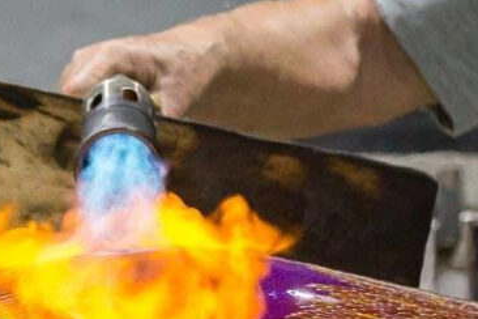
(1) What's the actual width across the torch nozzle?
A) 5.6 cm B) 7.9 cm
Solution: A)
